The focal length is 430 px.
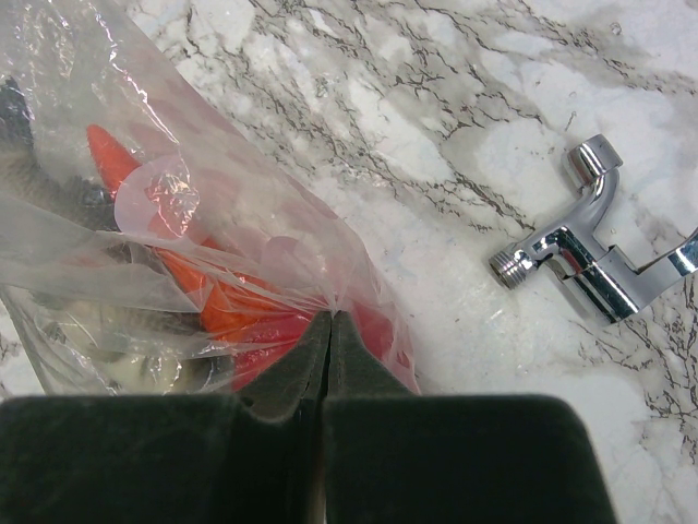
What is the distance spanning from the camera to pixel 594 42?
0.22 meters

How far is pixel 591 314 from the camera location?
221 millimetres

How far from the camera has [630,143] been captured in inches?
8.60

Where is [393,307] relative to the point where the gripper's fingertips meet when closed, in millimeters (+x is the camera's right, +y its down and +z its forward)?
(28, 3, 79)

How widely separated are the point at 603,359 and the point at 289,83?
0.23 metres

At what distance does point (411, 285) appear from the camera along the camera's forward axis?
233mm

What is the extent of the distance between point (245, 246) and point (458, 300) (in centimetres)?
11.4

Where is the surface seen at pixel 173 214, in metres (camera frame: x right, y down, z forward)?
(-0.082, -0.023, 0.197)

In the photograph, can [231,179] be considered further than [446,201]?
No

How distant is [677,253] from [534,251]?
61 millimetres

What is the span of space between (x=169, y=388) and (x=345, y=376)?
16.7cm

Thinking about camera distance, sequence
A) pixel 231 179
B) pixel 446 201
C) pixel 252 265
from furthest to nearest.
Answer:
1. pixel 446 201
2. pixel 231 179
3. pixel 252 265

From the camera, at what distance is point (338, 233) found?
223 millimetres

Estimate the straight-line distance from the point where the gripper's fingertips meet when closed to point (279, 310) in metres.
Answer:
0.04

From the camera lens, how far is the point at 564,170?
0.22 m

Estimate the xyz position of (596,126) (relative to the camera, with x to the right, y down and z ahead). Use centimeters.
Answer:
(12.7, -7.2, 22.1)

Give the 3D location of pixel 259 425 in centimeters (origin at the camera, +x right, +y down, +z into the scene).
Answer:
(-0.9, 1.6, 4.3)

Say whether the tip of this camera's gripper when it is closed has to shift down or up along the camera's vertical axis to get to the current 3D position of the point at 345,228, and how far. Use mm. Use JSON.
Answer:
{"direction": "up", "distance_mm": 39}

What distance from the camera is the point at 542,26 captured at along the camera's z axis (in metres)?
0.22

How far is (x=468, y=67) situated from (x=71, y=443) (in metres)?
0.24

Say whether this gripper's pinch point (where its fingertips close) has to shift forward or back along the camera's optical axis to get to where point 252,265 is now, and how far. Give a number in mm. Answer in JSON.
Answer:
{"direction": "forward", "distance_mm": 35}

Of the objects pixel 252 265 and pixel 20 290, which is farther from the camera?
pixel 20 290

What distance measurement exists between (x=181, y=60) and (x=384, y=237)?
157 mm

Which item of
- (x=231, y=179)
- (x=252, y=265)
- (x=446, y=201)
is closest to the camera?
(x=252, y=265)

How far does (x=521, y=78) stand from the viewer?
22.5 centimetres

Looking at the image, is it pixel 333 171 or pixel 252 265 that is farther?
pixel 333 171

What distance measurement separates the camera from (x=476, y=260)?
0.749 feet
